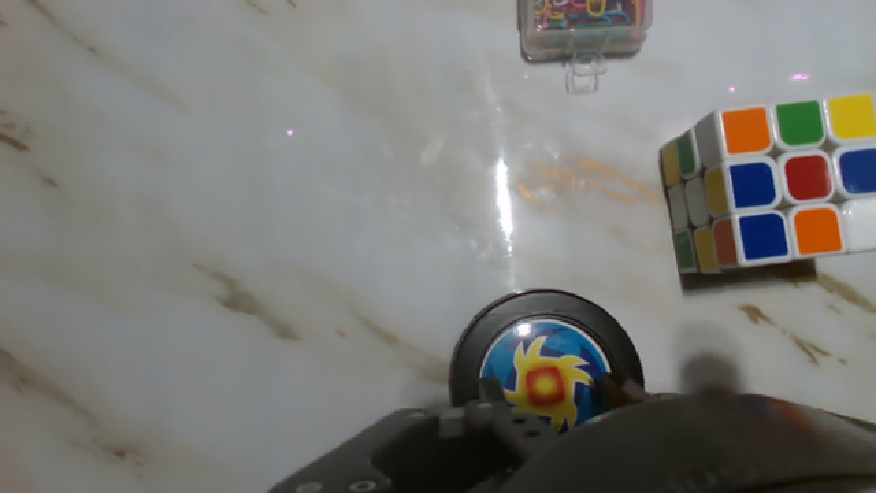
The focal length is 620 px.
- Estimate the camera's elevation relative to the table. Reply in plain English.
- It's 26.7 centimeters up.
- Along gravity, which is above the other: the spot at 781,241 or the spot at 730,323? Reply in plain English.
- The spot at 781,241 is higher.
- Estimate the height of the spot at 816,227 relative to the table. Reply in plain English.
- Its height is 5.6 centimeters.
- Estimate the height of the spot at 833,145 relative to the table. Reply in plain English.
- Its height is 5.6 centimeters.
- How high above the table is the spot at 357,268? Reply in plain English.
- Its height is 0.0 centimeters.
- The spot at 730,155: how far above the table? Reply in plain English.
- It's 5.7 centimeters up.
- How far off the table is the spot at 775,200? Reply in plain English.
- Its height is 5.6 centimeters.
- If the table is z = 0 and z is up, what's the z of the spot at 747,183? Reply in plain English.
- It's 5.6 centimeters up.
